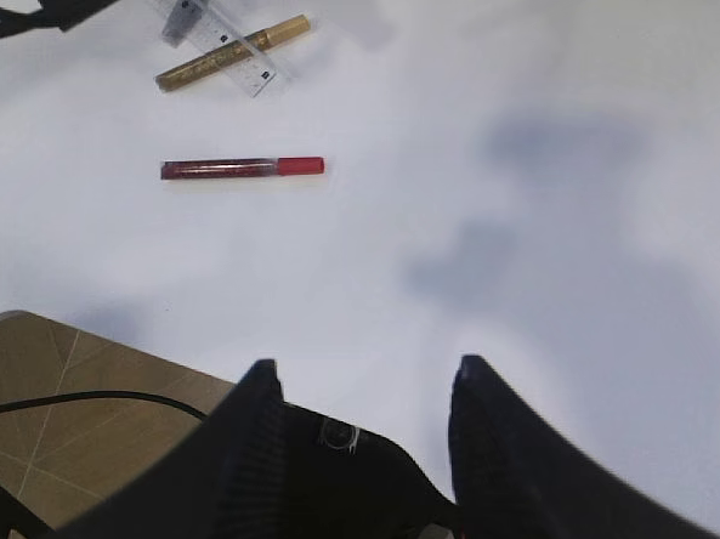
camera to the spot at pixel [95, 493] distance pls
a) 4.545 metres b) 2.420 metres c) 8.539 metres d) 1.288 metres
d)
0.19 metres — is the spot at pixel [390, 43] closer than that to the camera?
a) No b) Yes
a)
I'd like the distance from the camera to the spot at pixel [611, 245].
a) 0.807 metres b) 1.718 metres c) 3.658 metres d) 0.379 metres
d)
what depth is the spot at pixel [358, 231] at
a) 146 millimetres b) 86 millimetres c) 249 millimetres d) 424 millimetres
d)
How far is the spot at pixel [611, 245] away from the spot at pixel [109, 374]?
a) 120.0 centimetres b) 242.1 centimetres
a)
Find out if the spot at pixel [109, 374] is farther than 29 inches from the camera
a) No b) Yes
b)
